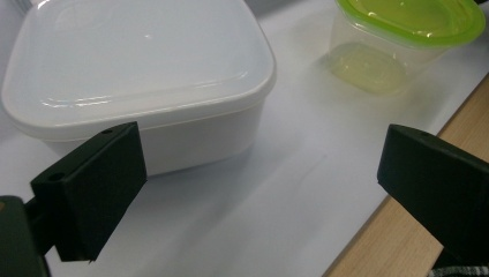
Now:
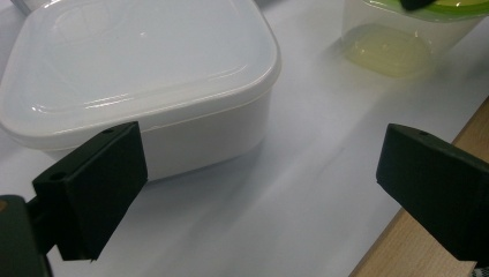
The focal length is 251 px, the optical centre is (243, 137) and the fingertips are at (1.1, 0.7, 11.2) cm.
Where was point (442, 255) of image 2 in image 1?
[407, 255]
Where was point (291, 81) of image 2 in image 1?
[280, 90]
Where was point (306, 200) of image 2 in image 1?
[291, 202]
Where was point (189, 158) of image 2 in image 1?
[184, 157]
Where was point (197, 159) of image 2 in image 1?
[191, 159]
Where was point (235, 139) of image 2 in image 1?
[229, 141]
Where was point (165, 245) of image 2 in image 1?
[158, 242]
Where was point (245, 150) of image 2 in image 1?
[236, 152]
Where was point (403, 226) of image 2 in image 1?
[374, 229]
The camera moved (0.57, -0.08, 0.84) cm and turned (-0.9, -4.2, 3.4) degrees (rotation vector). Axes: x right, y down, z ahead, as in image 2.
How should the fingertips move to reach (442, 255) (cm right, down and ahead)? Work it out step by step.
Match in image 1: (407, 255)
Lens distortion: small
Corrected for the turn = (407, 255) rotated by (0.9, 4.2, -3.4) degrees = (440, 246)
Disparity in y = 246 − 255 = -9 px, too small to triangulate
Estimated depth ≈ 12.6 cm
Right of the camera = (x − centre x) × depth / focal length = (442 − 243) × 12.6 / 251 = 10.0 cm
Down from the camera = (y − centre y) × depth / focal length = (255 − 137) × 12.6 / 251 = 5.9 cm
Offset = (right, down, depth) − fingertips = (10.0, 5.9, 12.6) − (1.1, 0.7, 11.2) = (8.9, 5.2, 1.4) cm
Between the fingers? no
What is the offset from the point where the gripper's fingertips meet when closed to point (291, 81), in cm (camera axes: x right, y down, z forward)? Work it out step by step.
Match in image 1: (280, 90)
Lens distortion: small
Corrected for the turn = (280, 90) rotated by (0.9, 4.2, -3.4) degrees = (296, 83)
Disparity in x = 296 − 291 = 5 px, too small to triangulate
Estimated depth ≈ 19.2 cm
Right of the camera = (x − centre x) × depth / focal length = (291 − 243) × 19.2 / 251 = 3.7 cm
Down from the camera = (y − centre y) × depth / focal length = (81 − 137) × 19.2 / 251 = -4.3 cm
Offset = (right, down, depth) − fingertips = (3.7, -4.3, 19.2) − (1.1, 0.7, 11.2) = (2.6, -5.0, 8.0) cm
Between the fingers? no
